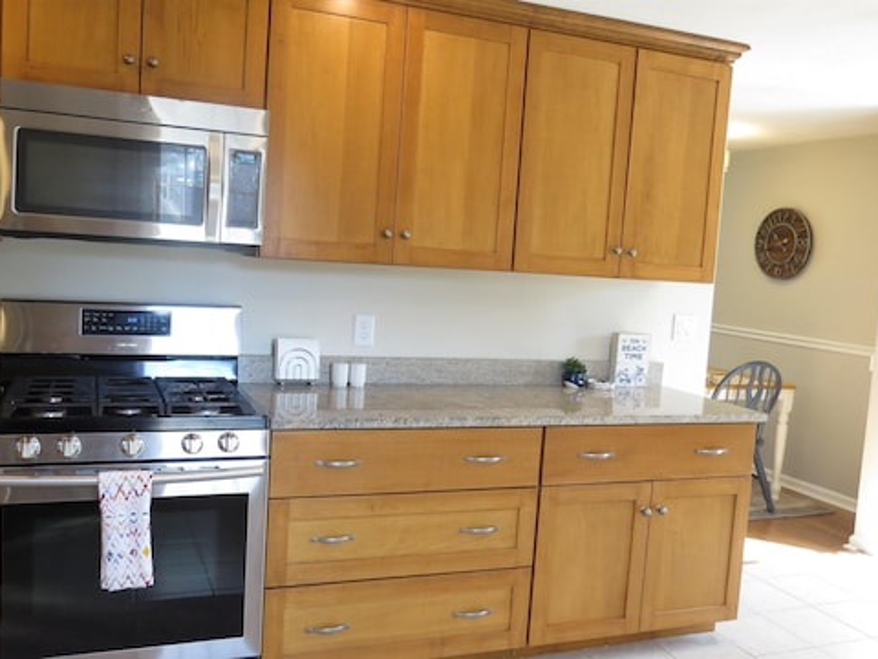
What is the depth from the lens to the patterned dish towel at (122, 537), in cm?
216.8
